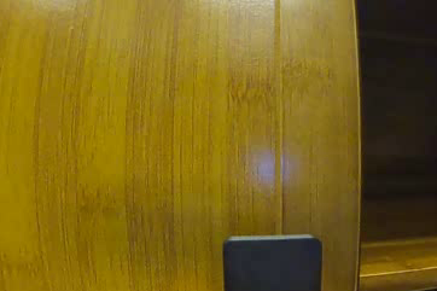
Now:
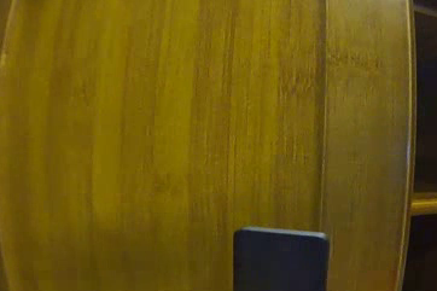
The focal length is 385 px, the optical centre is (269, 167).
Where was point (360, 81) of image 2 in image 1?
moved
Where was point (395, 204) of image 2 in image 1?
moved
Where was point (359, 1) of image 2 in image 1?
moved
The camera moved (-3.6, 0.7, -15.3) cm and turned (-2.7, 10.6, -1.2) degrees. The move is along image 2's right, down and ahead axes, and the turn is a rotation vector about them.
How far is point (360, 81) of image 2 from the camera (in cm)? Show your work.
Same point in image 1: it moved, so can't triangulate
Depth ~ 15.3 cm
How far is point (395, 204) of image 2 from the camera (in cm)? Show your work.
Same point in image 1: it moved, so can't triangulate
Depth ~ 14.9 cm
